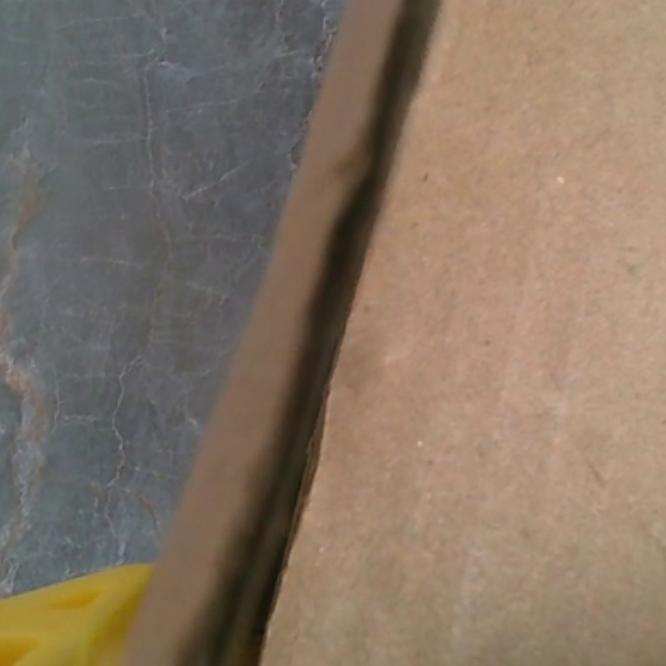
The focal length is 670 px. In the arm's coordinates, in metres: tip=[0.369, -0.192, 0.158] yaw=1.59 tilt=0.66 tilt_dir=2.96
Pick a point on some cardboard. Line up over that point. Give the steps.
Cardboard: at (513, 576)
Going straight down, the gripper lands at: (414, 597)
Gap right in the picture ≈ 0.006 m
Gap up in the picture ≈ 0.006 m
Picture right, in the arm's axes = (cos(yaw), sin(yaw)) = (cos(1.59), sin(1.59)) = (-0.019, 1.000)
Picture up, in the arm's axes = (-sin(yaw), cos(yaw)) = (-1.000, -0.019)
Move = gap right × picture right + gap up × picture up = 0.006 × (-0.019, 1.000) + 0.006 × (-1.000, -0.019) = (-0.006, 0.006) m
Goal = tip + move = (0.369, -0.192) + (-0.006, 0.006) = (0.363, -0.186) m
Distance to move = √((-0.006)² + 0.006²) = 0.008 m
Lined up already (within 0.02 m)? 0.008 < 0.02, so yes
